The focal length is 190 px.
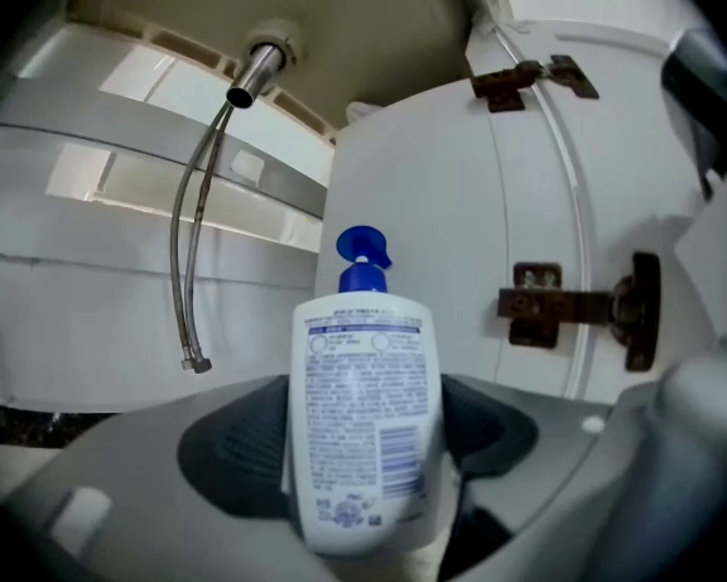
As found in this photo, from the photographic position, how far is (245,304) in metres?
0.335

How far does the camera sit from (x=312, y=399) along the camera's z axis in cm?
6.7

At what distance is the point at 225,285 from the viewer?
0.982 ft

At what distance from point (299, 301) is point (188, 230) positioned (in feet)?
0.881

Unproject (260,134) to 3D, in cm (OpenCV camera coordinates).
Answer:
(-20.0, -30.5, 27.7)

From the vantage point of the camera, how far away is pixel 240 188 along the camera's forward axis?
0.267 metres

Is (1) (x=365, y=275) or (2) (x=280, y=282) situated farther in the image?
(2) (x=280, y=282)

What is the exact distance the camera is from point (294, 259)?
411 mm

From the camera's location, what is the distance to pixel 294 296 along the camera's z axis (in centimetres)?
42.1

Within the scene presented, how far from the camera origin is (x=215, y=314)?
289 mm

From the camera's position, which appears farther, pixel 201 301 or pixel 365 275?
pixel 201 301

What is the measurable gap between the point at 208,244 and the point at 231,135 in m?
0.193

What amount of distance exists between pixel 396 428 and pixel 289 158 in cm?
46.3

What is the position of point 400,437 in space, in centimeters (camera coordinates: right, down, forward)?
(1.4, 5.6, 6.3)

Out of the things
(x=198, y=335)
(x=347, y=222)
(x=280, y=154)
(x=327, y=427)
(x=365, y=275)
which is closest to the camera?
(x=327, y=427)

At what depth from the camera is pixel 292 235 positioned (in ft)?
1.294

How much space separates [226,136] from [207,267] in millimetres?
226

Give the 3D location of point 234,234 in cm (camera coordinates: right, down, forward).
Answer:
(-23.4, -10.2, 29.6)

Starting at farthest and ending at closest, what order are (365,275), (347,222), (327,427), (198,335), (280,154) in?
(280,154)
(198,335)
(347,222)
(365,275)
(327,427)

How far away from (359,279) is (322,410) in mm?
64

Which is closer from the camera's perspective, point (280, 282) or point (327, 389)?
point (327, 389)

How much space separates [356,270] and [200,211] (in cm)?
25.0

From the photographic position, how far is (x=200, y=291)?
0.264 metres
